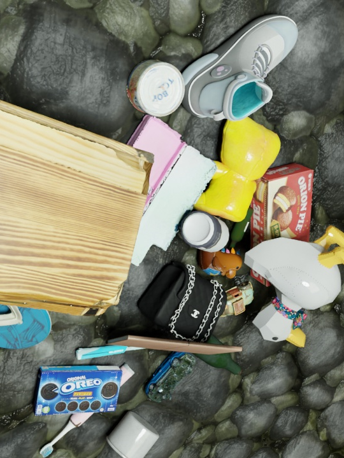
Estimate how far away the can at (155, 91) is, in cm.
93.2
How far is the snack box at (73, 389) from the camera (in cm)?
104.9
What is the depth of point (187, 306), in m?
1.038
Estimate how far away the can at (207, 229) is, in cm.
104.7
